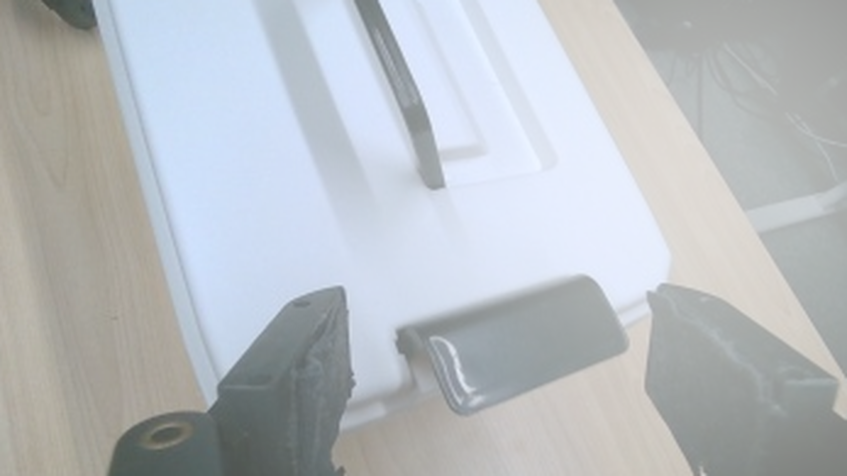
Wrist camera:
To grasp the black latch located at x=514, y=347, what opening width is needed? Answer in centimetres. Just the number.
3.0
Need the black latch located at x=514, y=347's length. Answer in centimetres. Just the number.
6.7
